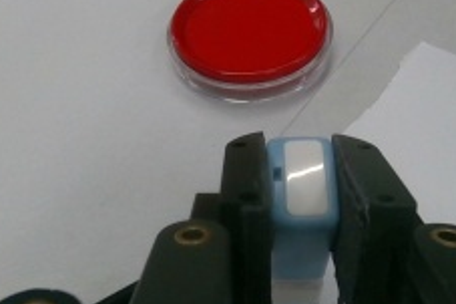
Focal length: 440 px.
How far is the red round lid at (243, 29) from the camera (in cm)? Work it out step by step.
Actual span: about 7.5 cm
Edge pixels: (169, 29), (328, 29)
Apparent span = 328 - 169 = 159 px
Distance = focal length * actual span / apparent span = 440 * 7.5 / 159 = 20.8 cm
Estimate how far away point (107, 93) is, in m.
0.21
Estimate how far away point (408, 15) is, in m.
0.23
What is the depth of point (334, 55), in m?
0.22
